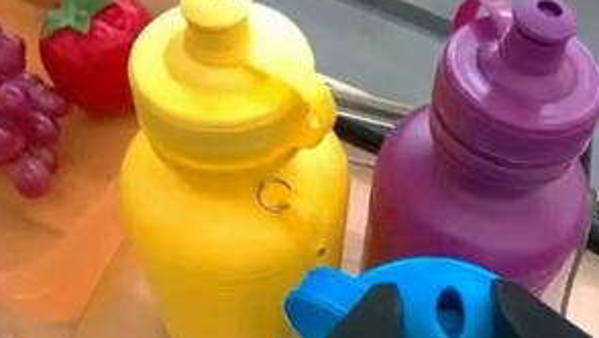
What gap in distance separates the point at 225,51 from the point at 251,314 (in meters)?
0.09

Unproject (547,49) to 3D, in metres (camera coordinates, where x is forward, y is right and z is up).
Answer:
(0.161, 0.062, 0.030)

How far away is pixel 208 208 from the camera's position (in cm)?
19.1

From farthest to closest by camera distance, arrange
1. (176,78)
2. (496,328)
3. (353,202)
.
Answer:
(353,202), (176,78), (496,328)

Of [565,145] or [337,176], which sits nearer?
[565,145]

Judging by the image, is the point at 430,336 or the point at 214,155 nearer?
the point at 430,336

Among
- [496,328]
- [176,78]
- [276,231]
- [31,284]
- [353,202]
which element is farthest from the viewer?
[353,202]

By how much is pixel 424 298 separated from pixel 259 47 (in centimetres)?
8.8

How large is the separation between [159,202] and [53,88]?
20.5 cm

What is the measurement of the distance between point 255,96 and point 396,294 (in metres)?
0.08

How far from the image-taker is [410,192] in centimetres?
19.4

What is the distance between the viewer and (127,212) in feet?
0.69

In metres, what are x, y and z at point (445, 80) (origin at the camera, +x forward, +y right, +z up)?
(0.170, 0.038, 0.023)

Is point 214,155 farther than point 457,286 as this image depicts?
Yes

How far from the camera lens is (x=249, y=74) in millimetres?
166

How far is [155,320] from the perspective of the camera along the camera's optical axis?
1.057ft

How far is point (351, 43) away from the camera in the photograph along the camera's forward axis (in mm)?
1717

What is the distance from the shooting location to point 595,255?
1.141 feet

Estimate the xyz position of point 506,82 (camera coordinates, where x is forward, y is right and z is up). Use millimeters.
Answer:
(166, 53, 22)

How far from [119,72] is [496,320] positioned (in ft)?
1.03

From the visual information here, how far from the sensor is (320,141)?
0.666 ft

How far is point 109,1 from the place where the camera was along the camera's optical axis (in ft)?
1.23
